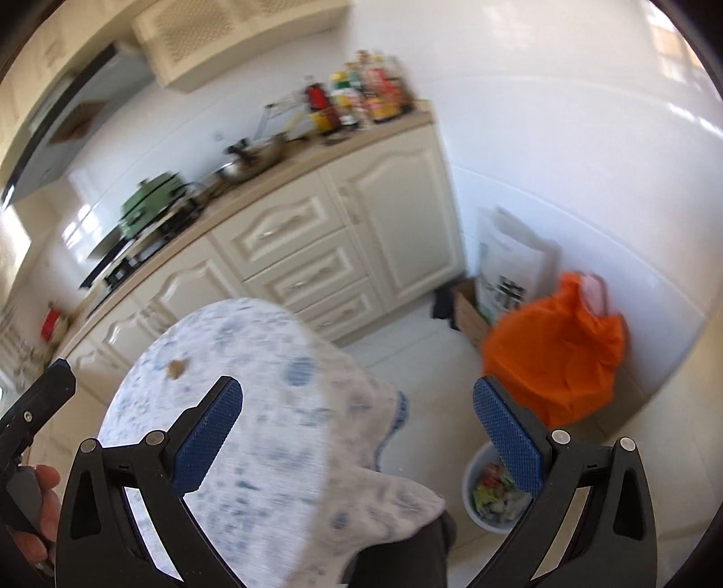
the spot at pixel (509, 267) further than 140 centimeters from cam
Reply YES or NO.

NO.

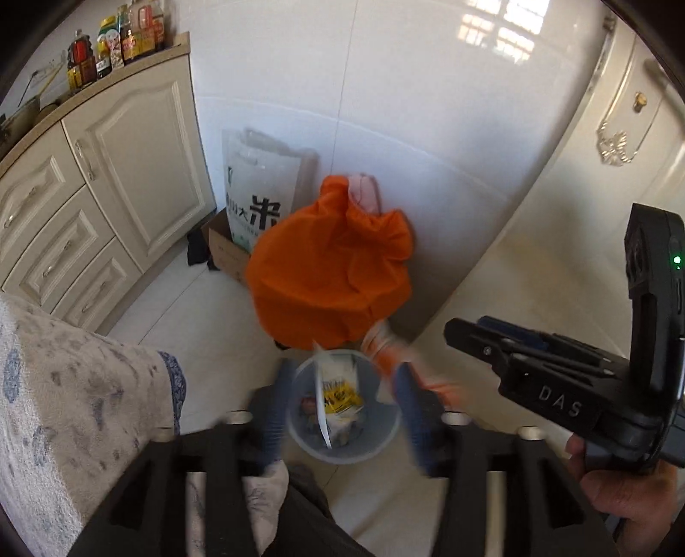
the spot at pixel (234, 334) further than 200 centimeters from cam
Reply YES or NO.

NO.

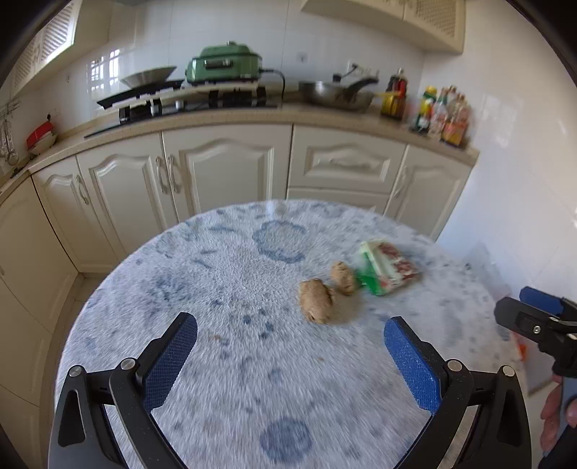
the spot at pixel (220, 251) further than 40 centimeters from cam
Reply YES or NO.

NO.

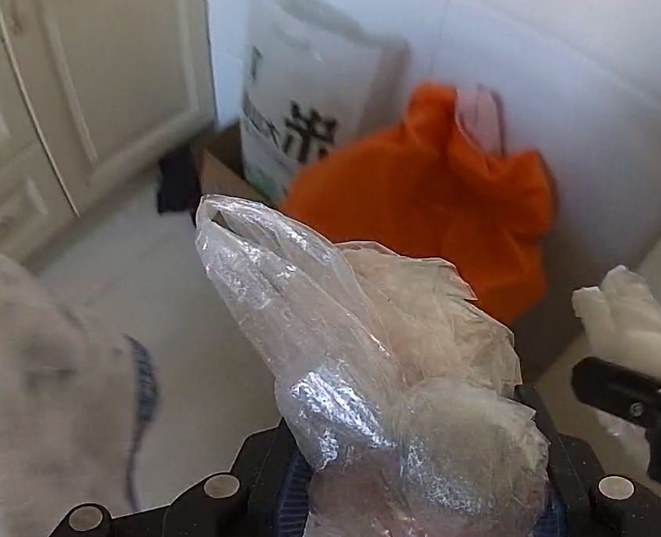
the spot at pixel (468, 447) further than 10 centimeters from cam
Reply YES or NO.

NO.

